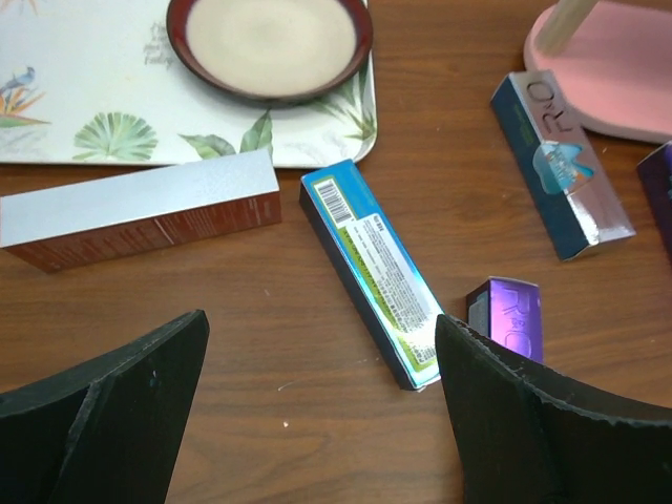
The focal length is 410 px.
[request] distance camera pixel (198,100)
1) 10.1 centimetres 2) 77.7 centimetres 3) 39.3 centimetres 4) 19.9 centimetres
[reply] 3) 39.3 centimetres
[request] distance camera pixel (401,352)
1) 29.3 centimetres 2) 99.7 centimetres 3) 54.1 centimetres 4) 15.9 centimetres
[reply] 1) 29.3 centimetres
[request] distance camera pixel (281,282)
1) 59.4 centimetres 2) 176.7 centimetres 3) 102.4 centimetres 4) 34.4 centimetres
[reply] 4) 34.4 centimetres
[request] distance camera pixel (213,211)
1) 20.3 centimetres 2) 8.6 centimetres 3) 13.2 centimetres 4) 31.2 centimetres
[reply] 4) 31.2 centimetres
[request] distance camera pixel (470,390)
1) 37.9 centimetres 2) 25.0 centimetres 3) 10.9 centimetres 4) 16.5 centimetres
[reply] 3) 10.9 centimetres
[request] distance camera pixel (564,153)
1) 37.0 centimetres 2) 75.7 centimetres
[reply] 1) 37.0 centimetres
